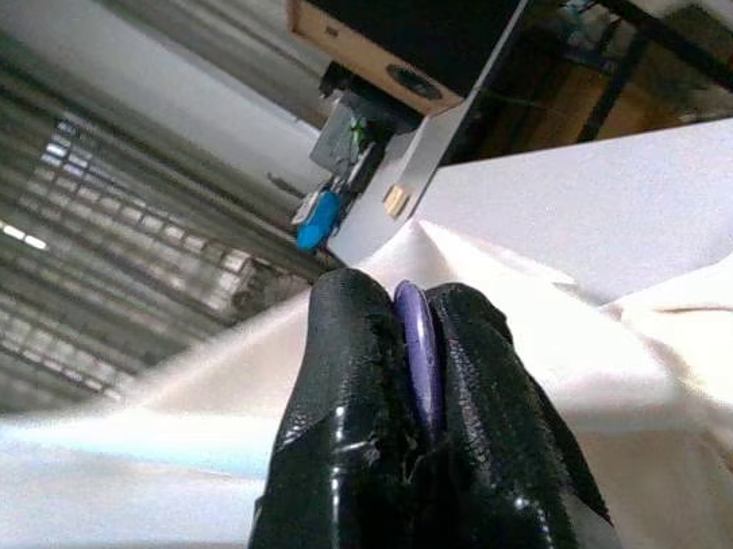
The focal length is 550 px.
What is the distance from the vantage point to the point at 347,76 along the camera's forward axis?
1.138 meters

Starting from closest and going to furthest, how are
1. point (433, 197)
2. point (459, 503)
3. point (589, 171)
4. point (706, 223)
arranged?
1. point (459, 503)
2. point (706, 223)
3. point (589, 171)
4. point (433, 197)

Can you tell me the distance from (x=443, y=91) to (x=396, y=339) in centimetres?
91.1

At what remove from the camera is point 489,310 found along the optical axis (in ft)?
0.269

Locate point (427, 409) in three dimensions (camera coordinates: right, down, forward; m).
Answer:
(0.007, 0.016, 0.066)

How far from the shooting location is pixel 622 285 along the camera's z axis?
0.328 meters

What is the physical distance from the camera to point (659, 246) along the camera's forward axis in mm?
316

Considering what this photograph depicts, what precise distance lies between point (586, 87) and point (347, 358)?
3.467 ft

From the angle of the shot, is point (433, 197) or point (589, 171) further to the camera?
point (433, 197)

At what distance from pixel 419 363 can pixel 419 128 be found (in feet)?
3.788

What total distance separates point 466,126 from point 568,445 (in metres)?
0.857

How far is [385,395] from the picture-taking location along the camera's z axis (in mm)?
62

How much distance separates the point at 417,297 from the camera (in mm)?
81

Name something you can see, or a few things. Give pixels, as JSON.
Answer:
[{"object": "purple hanger", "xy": [416, 347]}]

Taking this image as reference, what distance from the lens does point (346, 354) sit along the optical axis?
0.066 meters

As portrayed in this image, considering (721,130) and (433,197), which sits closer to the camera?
(721,130)

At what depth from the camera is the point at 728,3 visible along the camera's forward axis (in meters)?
0.911

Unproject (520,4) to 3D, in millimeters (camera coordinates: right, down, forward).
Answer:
(251, -441, 878)
